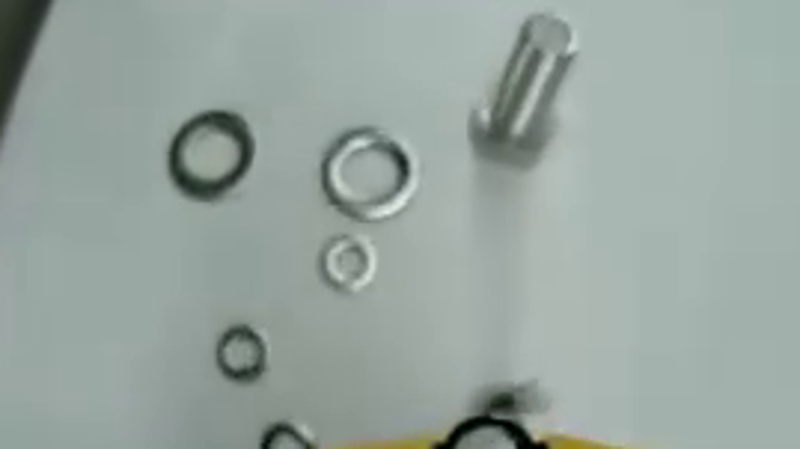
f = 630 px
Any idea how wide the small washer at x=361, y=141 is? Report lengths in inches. About 1.4 in
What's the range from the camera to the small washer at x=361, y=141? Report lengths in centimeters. About 23.4 cm
